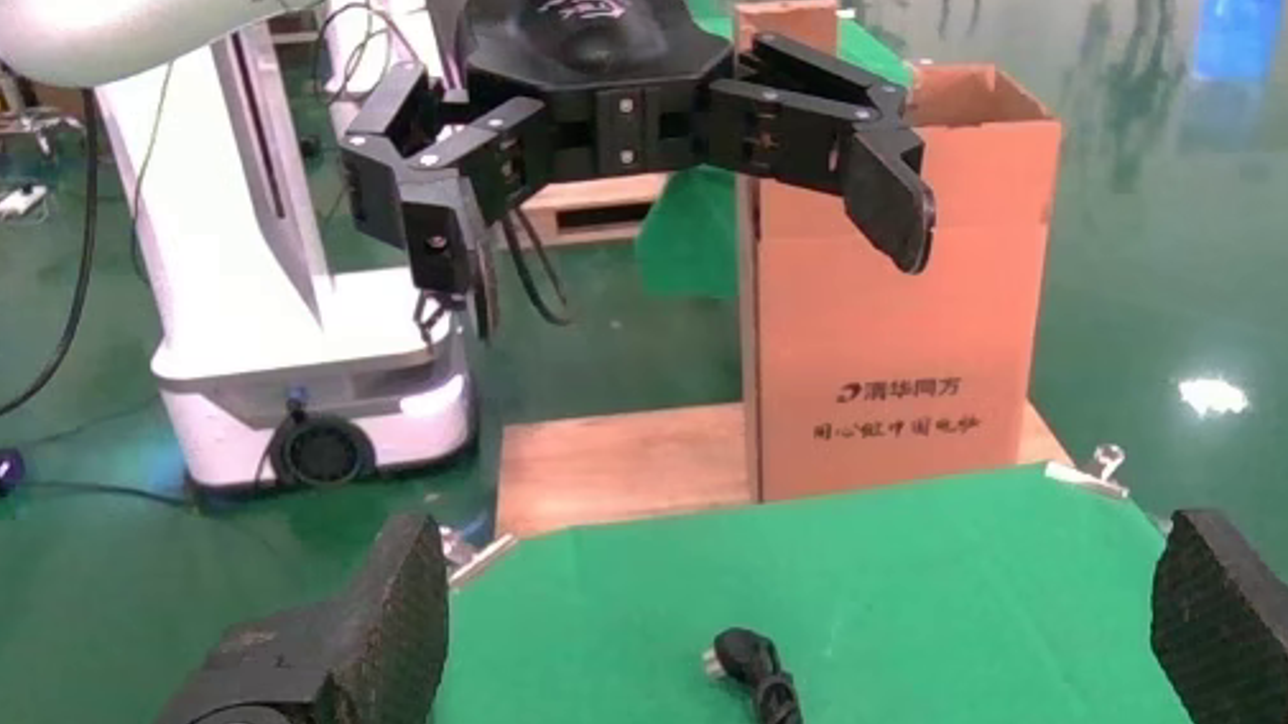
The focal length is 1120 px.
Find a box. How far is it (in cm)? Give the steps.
Position in the image: (883, 350)
Edges: (740, 286), (1041, 277)
Span in the image = √((1041 − 740)² + (286 − 277)²) = 301 px
True span ≈ 40.3 cm
Distance = focal length × true span / span in the image = 1120 × 40.3 / 301 = 150.0 cm
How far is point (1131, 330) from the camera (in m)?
2.535
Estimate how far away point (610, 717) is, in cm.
76.9
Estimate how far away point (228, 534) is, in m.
2.156
